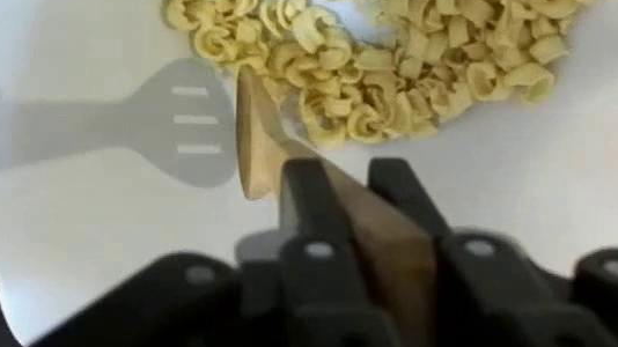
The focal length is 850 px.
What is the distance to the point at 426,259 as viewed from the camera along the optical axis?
136 mm

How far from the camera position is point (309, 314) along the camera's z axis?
10.7 centimetres

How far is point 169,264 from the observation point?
4.79 inches

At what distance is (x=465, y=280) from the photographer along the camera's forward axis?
4.92 inches

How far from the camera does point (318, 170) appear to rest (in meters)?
0.162

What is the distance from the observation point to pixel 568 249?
0.989 ft

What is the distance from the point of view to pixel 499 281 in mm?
125

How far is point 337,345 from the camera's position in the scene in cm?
10.0

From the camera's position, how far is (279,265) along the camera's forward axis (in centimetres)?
12.8

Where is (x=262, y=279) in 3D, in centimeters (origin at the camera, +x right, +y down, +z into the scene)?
(-0.7, 1.6, 13.0)
